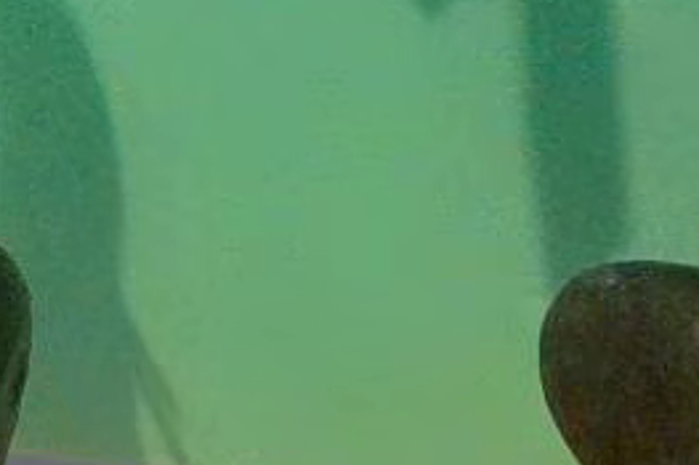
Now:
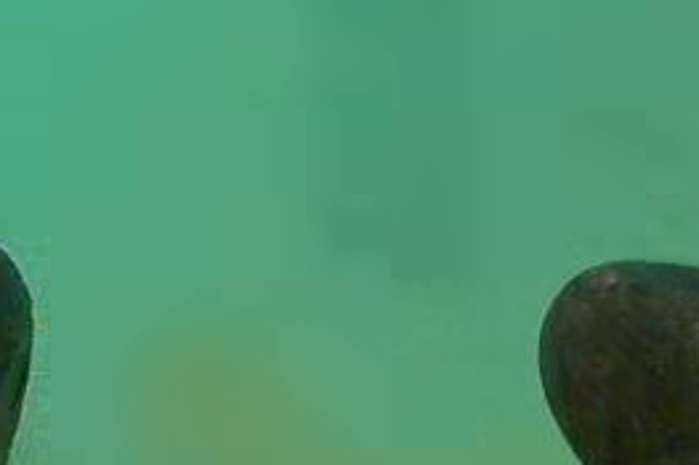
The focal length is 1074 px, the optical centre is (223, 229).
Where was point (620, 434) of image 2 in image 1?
on the gripper
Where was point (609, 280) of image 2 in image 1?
on the gripper
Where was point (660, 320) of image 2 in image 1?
on the gripper
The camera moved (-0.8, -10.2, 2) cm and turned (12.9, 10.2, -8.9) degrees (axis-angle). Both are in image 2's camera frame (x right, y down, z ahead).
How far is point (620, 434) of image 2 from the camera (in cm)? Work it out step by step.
Same point in image 1: it moves with the camera, so can't triangulate
Depth by eye ≈ 9.1 cm
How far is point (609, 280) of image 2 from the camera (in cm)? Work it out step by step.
Same point in image 1: it moves with the camera, so can't triangulate
Depth by eye ≈ 9.4 cm
